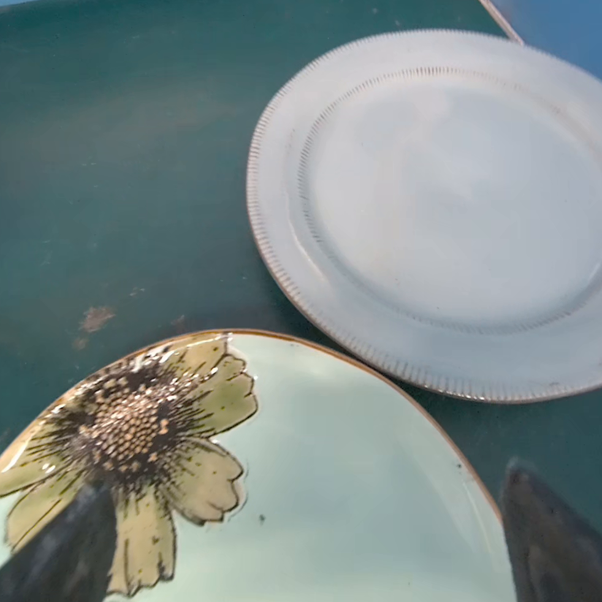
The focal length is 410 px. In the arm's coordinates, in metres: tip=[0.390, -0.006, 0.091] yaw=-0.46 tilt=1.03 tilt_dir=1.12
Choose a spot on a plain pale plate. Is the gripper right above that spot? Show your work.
Plain pale plate: pixel (476, 222)
Spot straight below the gripper: (300, 523)
Error right in the image ~ 0.093 m
Error up in the image ~ 0.131 m
Image right, in the arm's axes = (cos(yaw), sin(yaw)) = (cos(-0.46), sin(-0.46)) = (0.896, -0.444)
Image up, in the arm's axes = (-sin(yaw), cos(yaw)) = (0.444, 0.896)
Move = error right * image right + error up * image up = 0.093 * (0.896, -0.444) + 0.131 * (0.444, 0.896) = (0.141, 0.076) m
New position = tip + move = (0.390, -0.006) + (0.141, 0.076) = (0.531, 0.070) m
Distance to move = sqrt(0.141**2 + 0.076**2) = 0.160 m
Lined up (within 0.02 m)? 0.160 >= 0.02, so no
